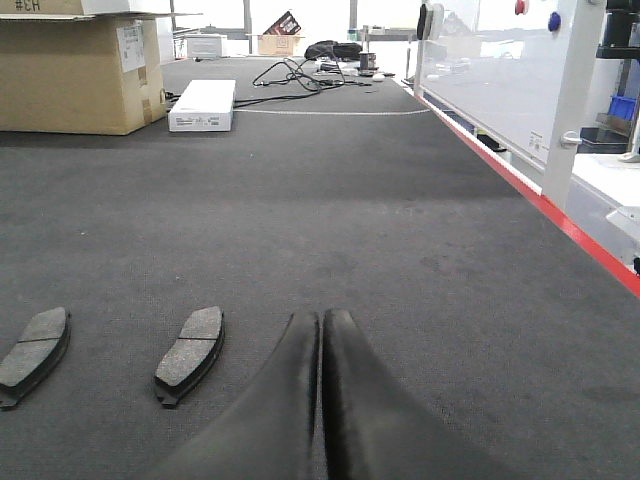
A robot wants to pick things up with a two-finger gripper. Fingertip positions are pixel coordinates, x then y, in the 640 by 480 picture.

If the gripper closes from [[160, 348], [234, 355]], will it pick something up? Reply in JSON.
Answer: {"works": true}

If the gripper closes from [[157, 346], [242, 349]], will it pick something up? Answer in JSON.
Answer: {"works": true}

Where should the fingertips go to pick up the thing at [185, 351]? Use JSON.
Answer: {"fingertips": [[164, 349], [231, 355]]}

